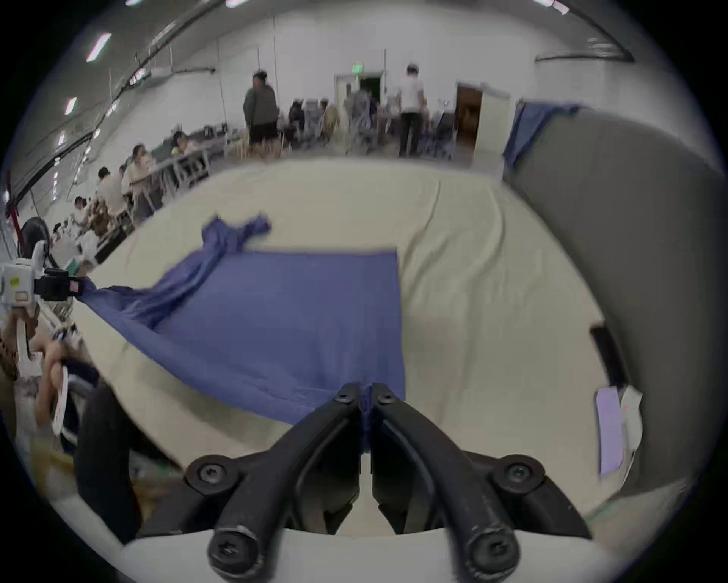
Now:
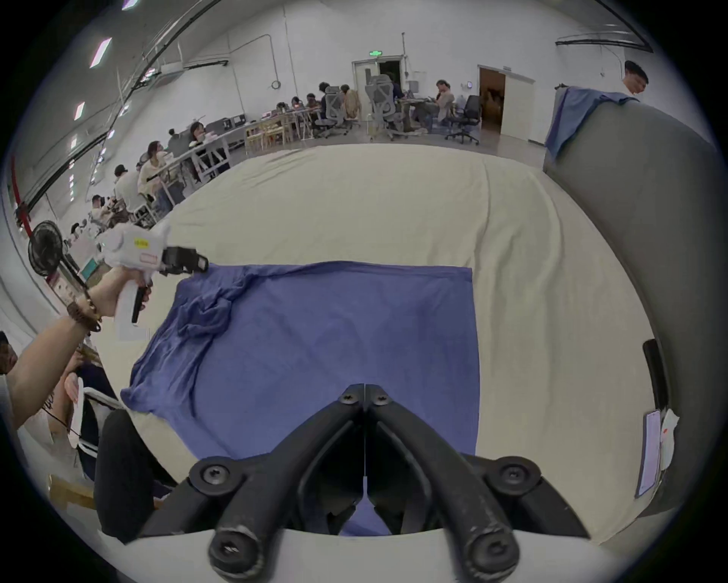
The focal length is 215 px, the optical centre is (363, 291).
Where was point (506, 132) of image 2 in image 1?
[481, 146]
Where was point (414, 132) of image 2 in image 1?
[389, 146]
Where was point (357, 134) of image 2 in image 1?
[335, 147]
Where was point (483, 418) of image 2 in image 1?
[399, 378]
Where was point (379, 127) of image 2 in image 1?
[355, 140]
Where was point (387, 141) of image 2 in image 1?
[361, 154]
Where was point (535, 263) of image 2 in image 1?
[466, 259]
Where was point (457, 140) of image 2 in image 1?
[430, 154]
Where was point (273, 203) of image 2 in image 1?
[245, 212]
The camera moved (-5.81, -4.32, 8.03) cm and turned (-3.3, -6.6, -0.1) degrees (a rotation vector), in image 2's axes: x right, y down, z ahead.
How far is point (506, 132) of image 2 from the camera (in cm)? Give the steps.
In image 1: (481, 146)
Lens distortion: too large to triangulate
Depth by eye ≈ 420.2 cm
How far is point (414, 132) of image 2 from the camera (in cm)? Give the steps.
In image 1: (389, 146)
Lens distortion: too large to triangulate
Depth by eye ≈ 330.6 cm
